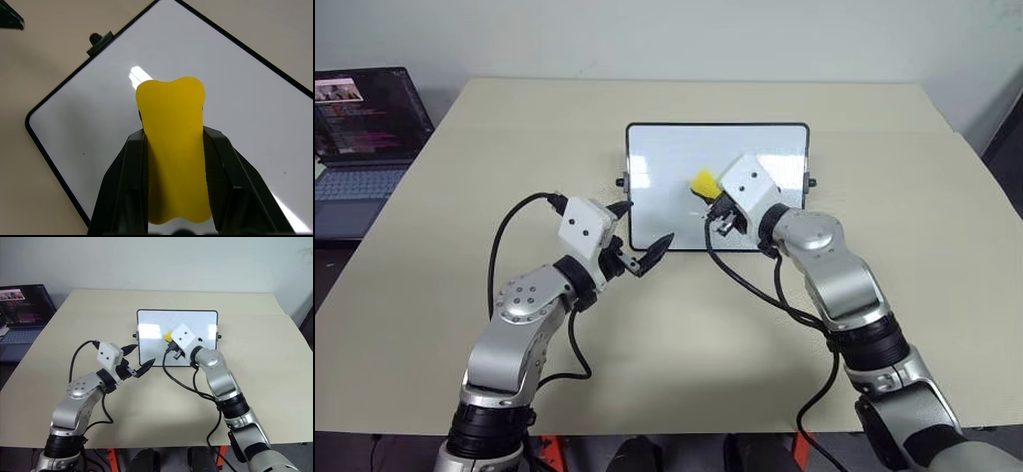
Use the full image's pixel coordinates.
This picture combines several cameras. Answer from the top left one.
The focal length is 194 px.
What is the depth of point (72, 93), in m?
0.183
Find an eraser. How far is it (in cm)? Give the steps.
Pixel: (172, 162)
Opposite edges: (169, 81), (176, 217)
Size in the image = √((176 - 169)² + (217 - 81)²) = 136 px
Physical size ≈ 6.4 cm
Depth = focal length · physical size / size in the image = 194 · 6.4 / 136 = 9.1 cm
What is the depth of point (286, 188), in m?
0.138
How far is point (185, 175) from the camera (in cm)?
8.6
